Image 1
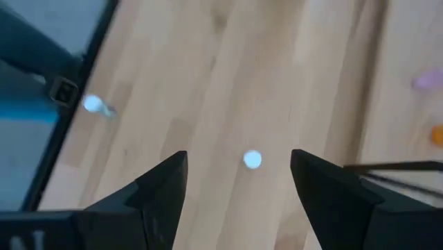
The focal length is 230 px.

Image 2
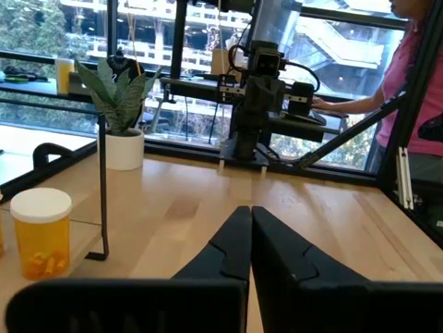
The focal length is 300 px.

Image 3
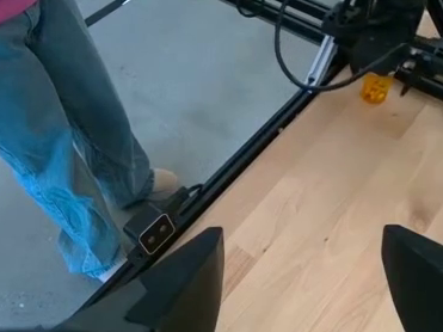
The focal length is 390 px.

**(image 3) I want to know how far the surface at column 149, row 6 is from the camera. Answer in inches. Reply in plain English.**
I'd say 85.7 in.

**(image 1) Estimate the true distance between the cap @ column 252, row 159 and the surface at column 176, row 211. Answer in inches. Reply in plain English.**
roughly 10.2 in

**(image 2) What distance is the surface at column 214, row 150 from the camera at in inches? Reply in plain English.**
The depth is 32.3 in.

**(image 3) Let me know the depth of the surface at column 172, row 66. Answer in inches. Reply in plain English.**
74.2 in, roughly.

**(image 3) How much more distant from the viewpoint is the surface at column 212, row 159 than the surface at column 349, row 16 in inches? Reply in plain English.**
My estimate is 41.2 in.

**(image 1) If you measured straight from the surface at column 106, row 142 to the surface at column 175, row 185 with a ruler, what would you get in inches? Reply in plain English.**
approx 15.4 in

